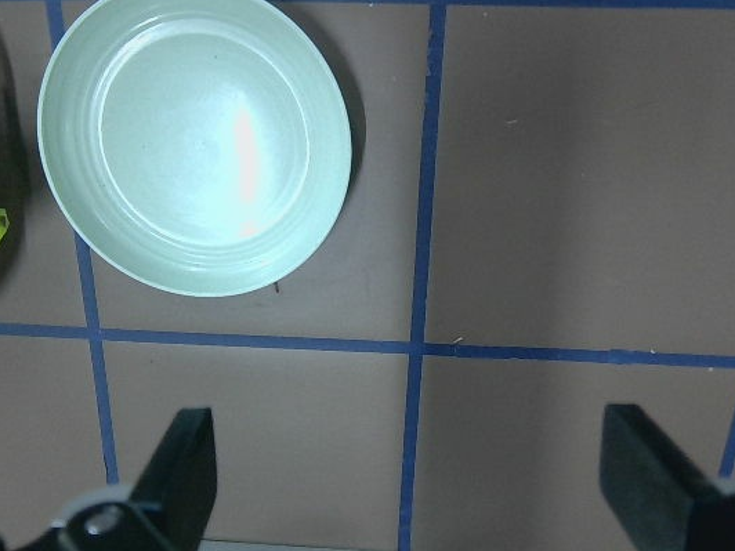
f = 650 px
(1) Please report the distance between the lens and point (29, 133). In inches, please.
Solution: 16.8 inches
(2) I want to know how far point (712, 138) is from point (151, 290). In inches, please.
Solution: 15.3 inches
(3) Are the camera and point (506, 350) separated by more than 10 inches? (Y/N)
Solution: Y
(4) how far away is point (169, 279) from the camera in this shot
In inches, please.
Solution: 17.1 inches
